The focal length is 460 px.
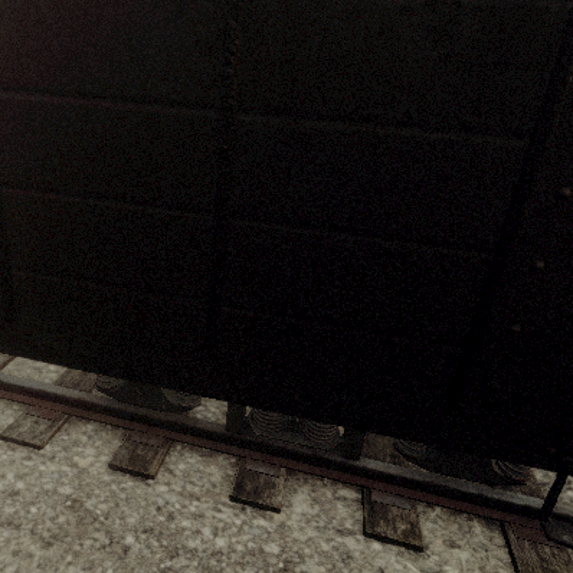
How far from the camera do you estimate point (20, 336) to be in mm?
2790

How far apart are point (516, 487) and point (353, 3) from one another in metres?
3.84

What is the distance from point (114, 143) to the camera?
7.32 feet

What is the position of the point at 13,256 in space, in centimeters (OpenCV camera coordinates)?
(-165, -18, 256)

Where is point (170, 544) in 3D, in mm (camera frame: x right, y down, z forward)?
(-828, 1787, 3179)

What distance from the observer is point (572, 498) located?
415 centimetres

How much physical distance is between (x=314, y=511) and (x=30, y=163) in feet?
10.1

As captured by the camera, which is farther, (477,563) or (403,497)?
(403,497)

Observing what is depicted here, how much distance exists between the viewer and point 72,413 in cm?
392

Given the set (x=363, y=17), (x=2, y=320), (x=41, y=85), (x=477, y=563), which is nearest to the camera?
(x=363, y=17)

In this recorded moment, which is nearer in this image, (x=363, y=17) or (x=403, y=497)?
(x=363, y=17)

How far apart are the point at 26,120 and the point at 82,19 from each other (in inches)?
23.6

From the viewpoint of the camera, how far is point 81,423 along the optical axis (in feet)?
12.9

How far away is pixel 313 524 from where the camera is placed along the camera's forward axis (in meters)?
3.47

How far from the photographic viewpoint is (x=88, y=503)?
3296 millimetres

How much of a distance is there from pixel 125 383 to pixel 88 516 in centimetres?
96

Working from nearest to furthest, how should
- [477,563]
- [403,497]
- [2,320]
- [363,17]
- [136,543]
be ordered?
[363,17], [2,320], [136,543], [477,563], [403,497]

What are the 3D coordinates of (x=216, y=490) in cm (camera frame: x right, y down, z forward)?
(-57, 156, 357)

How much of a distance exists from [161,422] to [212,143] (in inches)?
102

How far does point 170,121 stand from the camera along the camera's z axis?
2163mm

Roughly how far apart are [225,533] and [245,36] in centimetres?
314

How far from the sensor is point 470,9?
1.89 meters

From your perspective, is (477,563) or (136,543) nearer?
(136,543)
